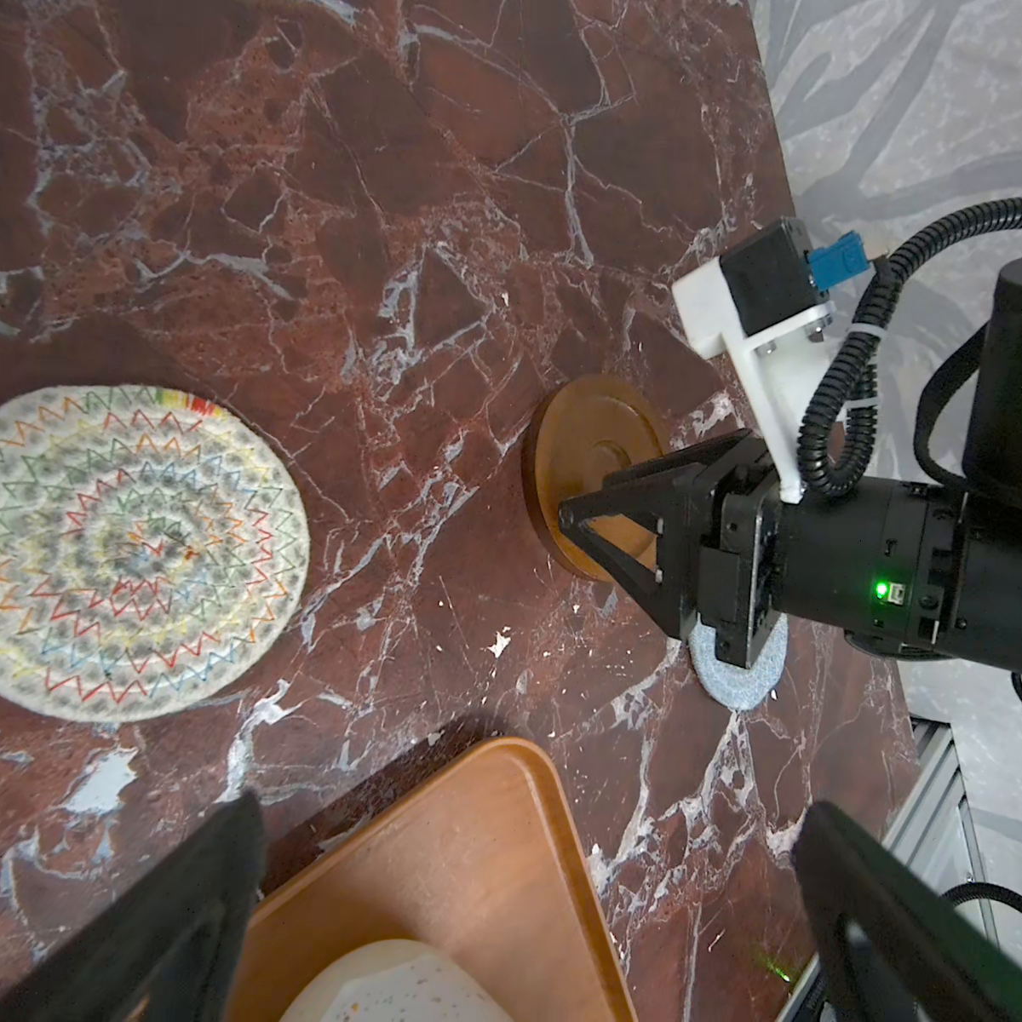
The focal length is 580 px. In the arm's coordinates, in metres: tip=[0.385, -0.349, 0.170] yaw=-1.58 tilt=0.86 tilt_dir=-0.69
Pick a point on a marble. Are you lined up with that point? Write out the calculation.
Marble: pixel (352, 218)
Going straight down, the gripper lands at: (276, 711)
Error right in the image ≈ 0.016 m
Error up in the image ≈ 0.194 m
Image right, in the arm's axes = (cos(yaw), sin(yaw)) = (cos(-1.58), sin(-1.58)) = (-0.009, -1.000)
Image up, in the arm's axes = (-sin(yaw), cos(yaw)) = (1.000, -0.009)
Move = error right × image right + error up × image up = 0.016 × (-0.009, -1.000) + 0.194 × (1.000, -0.009) = (0.194, -0.018) m
New position = tip + move = (0.385, -0.349) + (0.194, -0.018) = (0.579, -0.367) m
Distance to move = √(0.194² + (-0.018)²) = 0.195 m
Lined up (within 0.02 m)? 0.195 ≥ 0.02, so no
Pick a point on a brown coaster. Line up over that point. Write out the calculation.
Brown coaster: pixel (595, 431)
Going straight down, the gripper lands at: (276, 711)
Error right in the image ≈ 0.155 m
Error up in the image ≈ 0.126 m
Image right, in the arm's axes = (cos(yaw), sin(yaw)) = (cos(-1.58), sin(-1.58)) = (-0.009, -1.000)
Image up, in the arm's axes = (-sin(yaw), cos(yaw)) = (1.000, -0.009)
Move = error right × image right + error up × image up = 0.155 × (-0.009, -1.000) + 0.126 × (1.000, -0.009) = (0.125, -0.156) m
New position = tip + move = (0.385, -0.349) + (0.125, -0.156) = (0.510, -0.505) m
Distance to move = √(0.125² + (-0.156)²) = 0.200 m
Lined up to begin with (within 0.02 m)? 0.200 ≥ 0.02, so no
